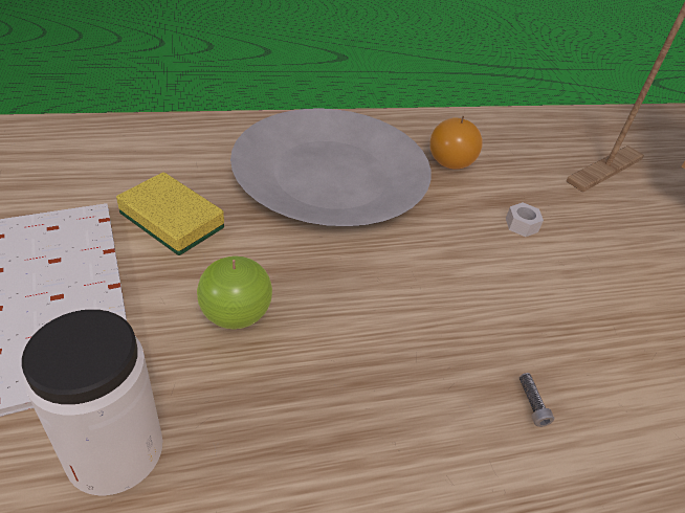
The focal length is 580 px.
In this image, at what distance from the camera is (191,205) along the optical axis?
65.9cm

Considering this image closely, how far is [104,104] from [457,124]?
2.105 metres

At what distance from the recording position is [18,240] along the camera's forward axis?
61.8cm

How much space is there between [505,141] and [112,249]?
58.3cm

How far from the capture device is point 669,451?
20.51 inches

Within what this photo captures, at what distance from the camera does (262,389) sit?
528mm

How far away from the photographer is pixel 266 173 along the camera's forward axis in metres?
0.748

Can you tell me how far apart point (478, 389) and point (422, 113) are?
0.509 metres

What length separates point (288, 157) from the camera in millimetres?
784

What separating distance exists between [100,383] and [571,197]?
25.72 inches

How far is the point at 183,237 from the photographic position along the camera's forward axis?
2.053 feet

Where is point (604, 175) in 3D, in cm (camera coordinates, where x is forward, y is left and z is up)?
(81.7, -37.8, 11.7)

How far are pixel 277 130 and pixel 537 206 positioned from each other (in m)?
0.373

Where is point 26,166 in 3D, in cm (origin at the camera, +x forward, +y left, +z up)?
(72.1, 38.9, 11.1)

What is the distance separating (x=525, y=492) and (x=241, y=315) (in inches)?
11.37

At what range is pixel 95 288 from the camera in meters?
0.581

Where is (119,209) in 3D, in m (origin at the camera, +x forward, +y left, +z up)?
(0.673, 0.256, 0.054)

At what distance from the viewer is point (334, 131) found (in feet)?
2.730
